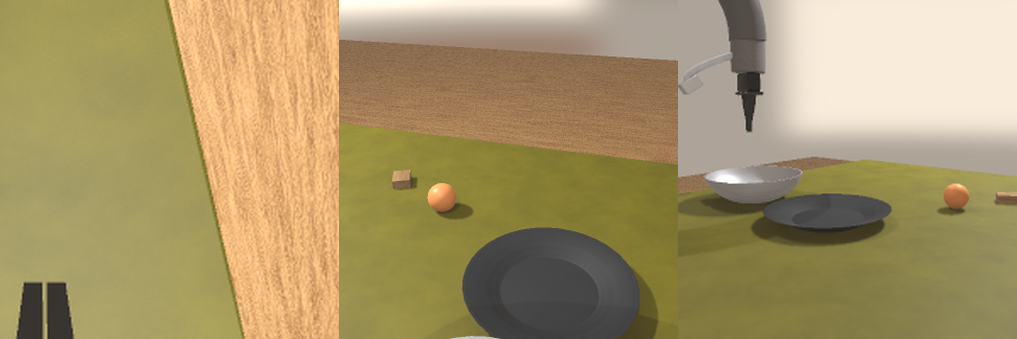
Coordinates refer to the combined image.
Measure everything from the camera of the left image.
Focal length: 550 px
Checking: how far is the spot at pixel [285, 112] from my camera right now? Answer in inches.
49.3
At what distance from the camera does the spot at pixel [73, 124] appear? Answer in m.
0.243
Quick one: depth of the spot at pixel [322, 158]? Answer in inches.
53.3
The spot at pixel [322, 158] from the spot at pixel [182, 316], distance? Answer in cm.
106.8
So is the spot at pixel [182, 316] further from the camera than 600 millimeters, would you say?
No
